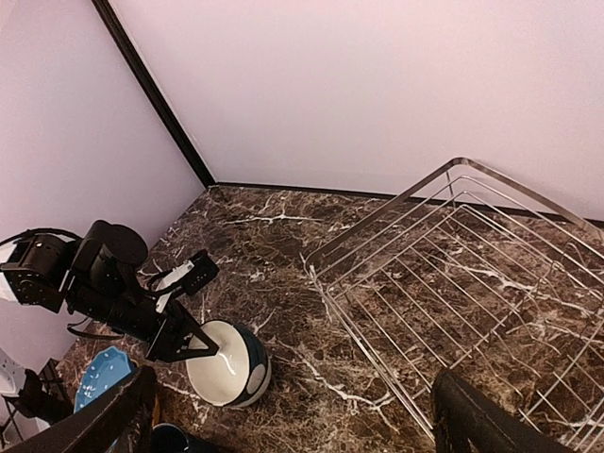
how far do the fingers have to go forward to get to the dish rack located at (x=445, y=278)
It's 30.7 centimeters.
Would the gripper have to move left or right to meet the dish rack?
That's right.
